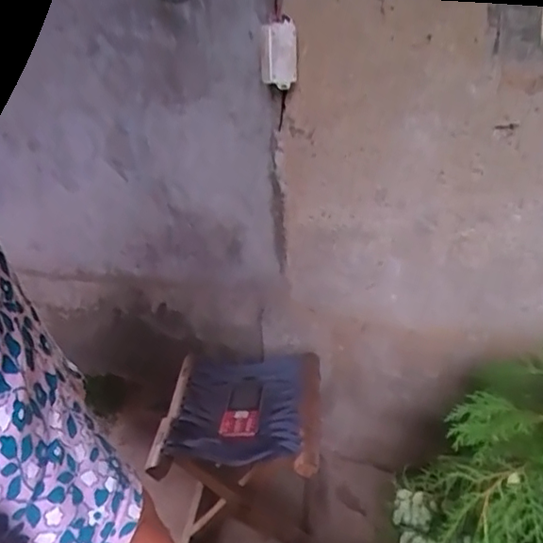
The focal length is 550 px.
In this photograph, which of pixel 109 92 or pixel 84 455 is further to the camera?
pixel 109 92

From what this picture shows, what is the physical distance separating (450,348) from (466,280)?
0.407 feet

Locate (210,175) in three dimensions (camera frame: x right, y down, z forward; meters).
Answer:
(-0.118, -0.185, 1.070)

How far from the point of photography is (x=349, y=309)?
104.3 cm

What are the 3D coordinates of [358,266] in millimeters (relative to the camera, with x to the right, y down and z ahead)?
(159, -9, 1010)

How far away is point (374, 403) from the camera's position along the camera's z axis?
1031mm

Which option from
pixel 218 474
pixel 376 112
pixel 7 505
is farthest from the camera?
pixel 376 112

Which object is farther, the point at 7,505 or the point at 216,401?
the point at 216,401

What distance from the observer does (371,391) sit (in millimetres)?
1029

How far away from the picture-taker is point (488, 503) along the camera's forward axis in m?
0.482

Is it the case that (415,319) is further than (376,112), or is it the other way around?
(415,319)

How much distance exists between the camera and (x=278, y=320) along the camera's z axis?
108.5cm

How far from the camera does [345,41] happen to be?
2.813 feet

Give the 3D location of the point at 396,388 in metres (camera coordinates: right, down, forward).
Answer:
(0.226, 0.212, 0.999)

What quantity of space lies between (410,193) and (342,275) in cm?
21.3

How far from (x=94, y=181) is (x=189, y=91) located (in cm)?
32.0

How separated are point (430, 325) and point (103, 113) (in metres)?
0.769

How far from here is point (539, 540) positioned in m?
0.467

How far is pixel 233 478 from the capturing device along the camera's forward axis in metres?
0.812

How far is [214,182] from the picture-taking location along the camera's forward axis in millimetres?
1070

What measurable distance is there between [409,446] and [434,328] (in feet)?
0.721

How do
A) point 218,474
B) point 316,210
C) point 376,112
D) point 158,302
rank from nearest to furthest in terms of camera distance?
point 218,474 < point 376,112 < point 316,210 < point 158,302

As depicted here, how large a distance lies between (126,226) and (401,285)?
595 mm
